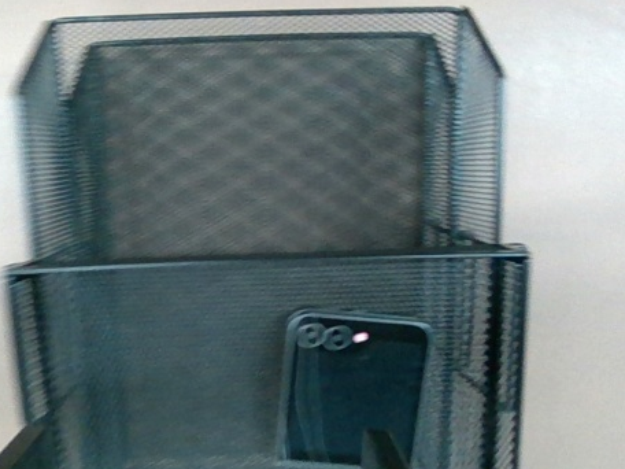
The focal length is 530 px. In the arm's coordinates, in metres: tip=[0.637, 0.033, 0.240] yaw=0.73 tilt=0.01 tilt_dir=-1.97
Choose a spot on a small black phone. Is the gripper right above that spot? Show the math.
Small black phone: at (355, 366)
Where the gripper would land: (234, 289)
Gap right in the image ≈ 0.064 m
Gap up in the image ≈ -0.013 m
Image right, in the arm's axes = (cos(yaw), sin(yaw)) = (cos(0.73), sin(0.73)) = (0.745, 0.667)
Image up, in the arm's axes = (-sin(yaw), cos(yaw)) = (-0.667, 0.745)
Move = gap right * image right + gap up * image up = 0.064 * (0.745, 0.667) + (-0.013) * (-0.667, 0.745) = (0.056, 0.033) m
Goal = tip + move = (0.637, 0.033) + (0.056, 0.033) = (0.693, 0.066) m
Length of the move = sqrt(0.056^2 + 0.033^2) = 0.065 m
Lined up (within 0.02 m)? 0.065 >= 0.02, so no
